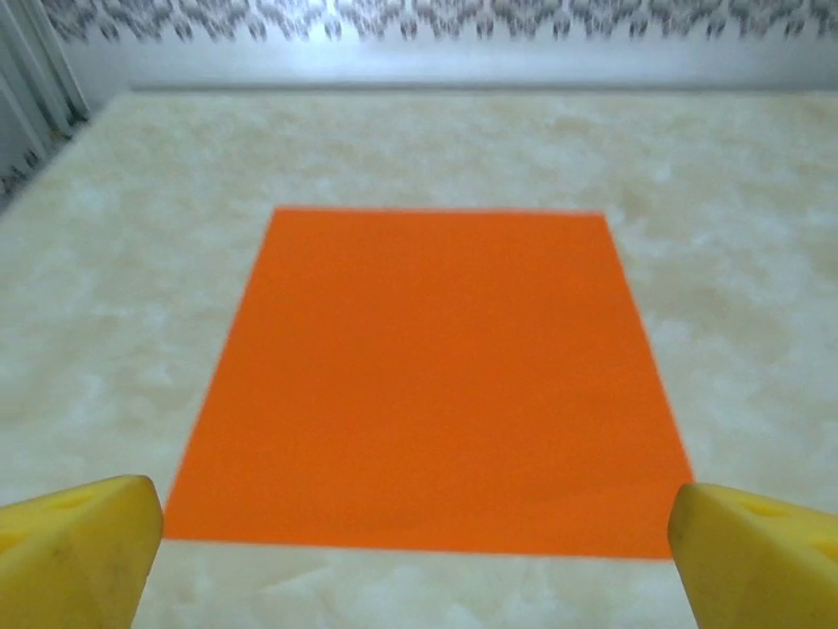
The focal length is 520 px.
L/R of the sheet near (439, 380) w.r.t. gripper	right
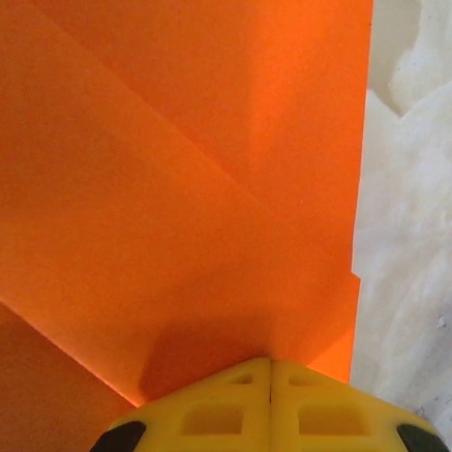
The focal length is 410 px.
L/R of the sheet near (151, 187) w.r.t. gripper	left
